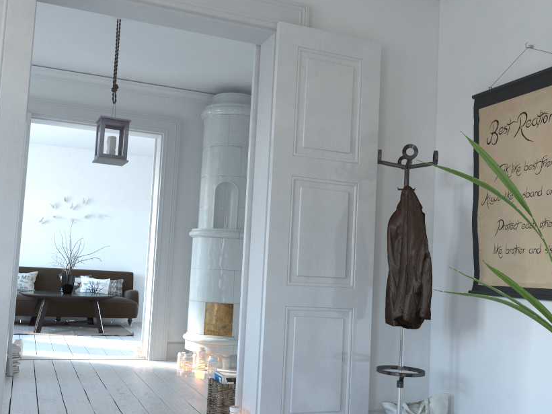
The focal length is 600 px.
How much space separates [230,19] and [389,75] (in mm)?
1054

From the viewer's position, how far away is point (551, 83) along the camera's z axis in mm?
2976

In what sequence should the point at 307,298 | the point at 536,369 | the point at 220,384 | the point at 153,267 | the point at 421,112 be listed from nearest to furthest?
the point at 536,369 < the point at 307,298 < the point at 220,384 < the point at 421,112 < the point at 153,267

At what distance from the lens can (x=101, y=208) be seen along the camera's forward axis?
9763mm

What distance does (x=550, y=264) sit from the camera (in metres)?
2.89

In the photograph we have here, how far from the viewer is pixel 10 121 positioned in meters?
2.76

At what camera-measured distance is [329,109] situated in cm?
344

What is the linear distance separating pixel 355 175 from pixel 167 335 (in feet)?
10.9

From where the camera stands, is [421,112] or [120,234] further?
[120,234]

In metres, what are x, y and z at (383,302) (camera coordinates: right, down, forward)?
(0.64, 0.57, 3.57)

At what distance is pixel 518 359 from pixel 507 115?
1268mm

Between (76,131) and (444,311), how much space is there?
6447 millimetres

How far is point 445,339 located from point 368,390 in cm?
57

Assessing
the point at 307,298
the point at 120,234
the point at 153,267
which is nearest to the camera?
the point at 307,298

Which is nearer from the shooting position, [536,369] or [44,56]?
[536,369]

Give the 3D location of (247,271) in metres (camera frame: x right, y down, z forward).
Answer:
(-0.17, 0.39, 3.54)

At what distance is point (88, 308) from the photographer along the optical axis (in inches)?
339

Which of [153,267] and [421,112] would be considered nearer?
[421,112]

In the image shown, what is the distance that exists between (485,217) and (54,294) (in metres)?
6.34

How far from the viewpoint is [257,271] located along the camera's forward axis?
335 centimetres

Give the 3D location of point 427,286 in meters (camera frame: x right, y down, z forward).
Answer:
(0.78, 0.41, 3.08)

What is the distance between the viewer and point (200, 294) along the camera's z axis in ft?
18.9

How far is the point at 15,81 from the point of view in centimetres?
278
